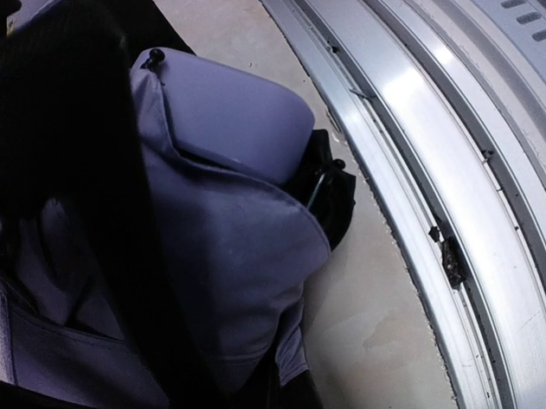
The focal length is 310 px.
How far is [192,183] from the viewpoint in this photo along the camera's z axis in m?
0.064

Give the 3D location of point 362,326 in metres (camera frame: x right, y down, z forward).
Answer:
(0.029, 0.040, 0.092)

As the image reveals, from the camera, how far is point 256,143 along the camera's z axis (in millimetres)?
67

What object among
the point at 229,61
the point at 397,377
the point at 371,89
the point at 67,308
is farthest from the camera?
the point at 229,61

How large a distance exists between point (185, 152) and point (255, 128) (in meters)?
0.016

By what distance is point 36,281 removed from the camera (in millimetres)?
59

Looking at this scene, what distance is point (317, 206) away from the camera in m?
0.083

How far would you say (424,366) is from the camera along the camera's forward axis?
3.21 inches

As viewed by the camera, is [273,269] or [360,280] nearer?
[273,269]

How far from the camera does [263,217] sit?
2.67 inches

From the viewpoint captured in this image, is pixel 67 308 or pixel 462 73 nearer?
pixel 67 308

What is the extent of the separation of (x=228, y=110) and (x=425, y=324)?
0.283 ft

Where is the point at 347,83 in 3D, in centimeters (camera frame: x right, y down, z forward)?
(2.9, -4.8, 11.2)

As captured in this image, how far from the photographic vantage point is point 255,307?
0.071 m

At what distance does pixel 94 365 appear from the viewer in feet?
0.201

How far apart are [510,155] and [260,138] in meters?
0.089

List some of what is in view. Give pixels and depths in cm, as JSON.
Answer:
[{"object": "metal frame rail", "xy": [446, 170], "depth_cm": 9.3}]
